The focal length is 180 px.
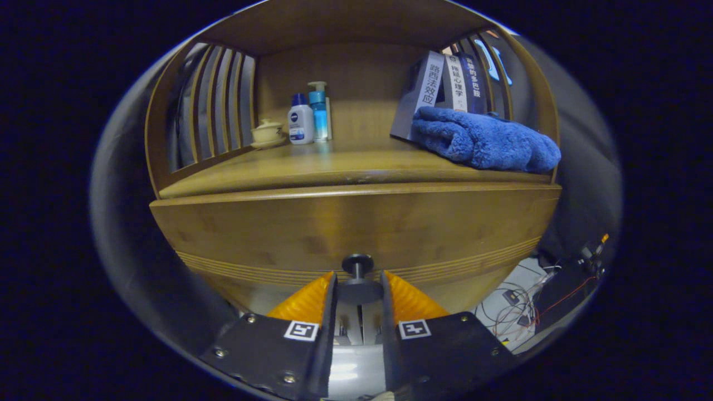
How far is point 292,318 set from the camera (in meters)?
0.075

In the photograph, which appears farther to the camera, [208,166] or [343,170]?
[208,166]

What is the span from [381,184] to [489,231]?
0.403ft

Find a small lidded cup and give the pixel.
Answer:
(267,132)

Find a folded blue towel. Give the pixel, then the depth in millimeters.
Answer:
(484, 139), 115 millimeters

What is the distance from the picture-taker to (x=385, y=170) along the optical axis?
0.435 feet

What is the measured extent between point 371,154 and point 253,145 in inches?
12.55

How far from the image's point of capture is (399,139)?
1.192 feet

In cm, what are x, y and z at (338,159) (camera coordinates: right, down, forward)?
(-2.3, -5.6, 17.5)

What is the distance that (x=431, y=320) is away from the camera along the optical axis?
65mm

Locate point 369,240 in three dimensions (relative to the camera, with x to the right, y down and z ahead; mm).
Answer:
(6, 28, 138)

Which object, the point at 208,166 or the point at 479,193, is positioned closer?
the point at 479,193

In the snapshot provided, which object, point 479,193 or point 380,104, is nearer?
point 479,193

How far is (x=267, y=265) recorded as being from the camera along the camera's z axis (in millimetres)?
147

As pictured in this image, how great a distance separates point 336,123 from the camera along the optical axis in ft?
1.368

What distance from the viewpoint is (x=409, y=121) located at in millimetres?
296

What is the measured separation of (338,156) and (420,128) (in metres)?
0.125

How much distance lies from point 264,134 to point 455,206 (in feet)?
1.307

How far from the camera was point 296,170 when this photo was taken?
141mm
